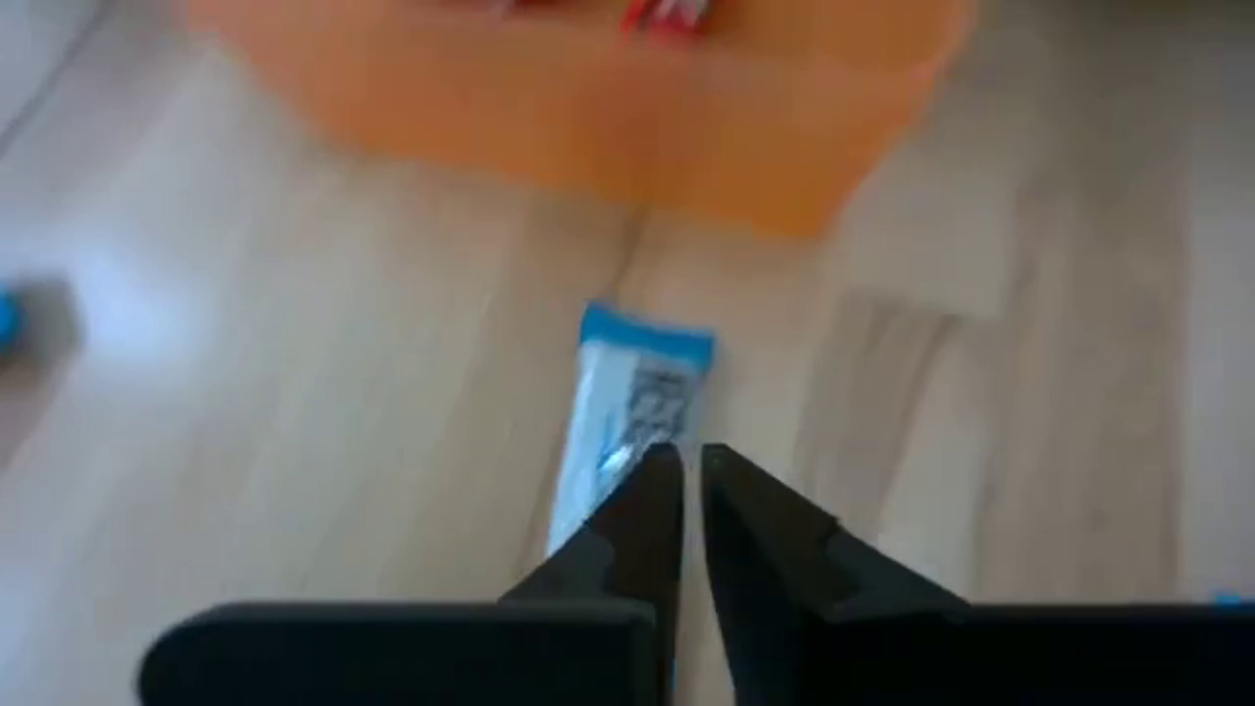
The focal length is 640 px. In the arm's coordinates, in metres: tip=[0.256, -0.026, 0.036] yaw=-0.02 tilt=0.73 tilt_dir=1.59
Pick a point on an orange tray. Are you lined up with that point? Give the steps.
Orange tray: at (734, 126)
Where the gripper would land if it went straight down: (684, 511)
Gap right in the picture ≈ 0.012 m
Gap up in the picture ≈ 0.070 m
Picture right, in the arm's axes = (cos(yaw), sin(yaw)) = (cos(-0.02), sin(-0.02)) = (1.000, -0.020)
Picture up, in the arm's axes = (-sin(yaw), cos(yaw)) = (0.020, 1.000)
Move = gap right × picture right + gap up × picture up = 0.012 × (1.000, -0.020) + 0.070 × (0.020, 1.000) = (0.013, 0.070) m
New position = tip + move = (0.256, -0.026) + (0.013, 0.070) = (0.269, 0.044) m
Distance to move = √(0.013² + 0.070²) = 0.071 m
Lined up (within 0.02 m)? 0.071 ≥ 0.02, so no
